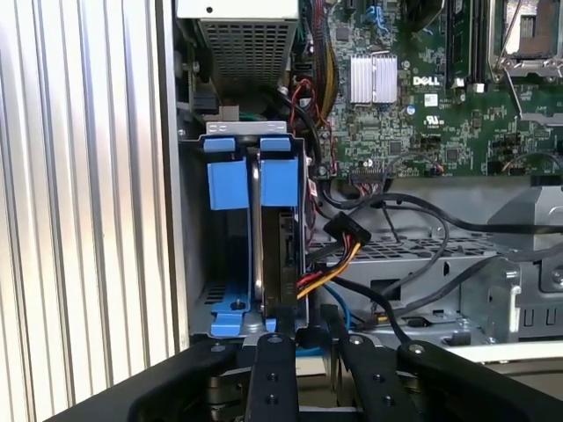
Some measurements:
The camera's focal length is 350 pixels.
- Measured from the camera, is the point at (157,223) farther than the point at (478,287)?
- yes
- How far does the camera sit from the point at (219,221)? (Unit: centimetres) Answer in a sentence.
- Relative to the camera, the point at (219,221) sits at a depth of 33.8 cm.
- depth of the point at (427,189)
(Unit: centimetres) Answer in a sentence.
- The point at (427,189) is at a depth of 35.7 cm.
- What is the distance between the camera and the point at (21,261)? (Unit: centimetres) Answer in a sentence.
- The range from the camera to the point at (21,261) is 34.2 cm.
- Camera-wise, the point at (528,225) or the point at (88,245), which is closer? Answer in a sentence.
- Checking the point at (528,225) against the point at (88,245), the one with less depth is the point at (528,225).
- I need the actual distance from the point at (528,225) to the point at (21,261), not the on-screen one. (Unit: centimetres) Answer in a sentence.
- The segment joining the point at (528,225) and the point at (21,261) has a length of 46.2 cm.
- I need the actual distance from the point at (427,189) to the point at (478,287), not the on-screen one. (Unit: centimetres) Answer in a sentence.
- Going straight from the point at (427,189) to the point at (478,287) covers 13.5 cm.
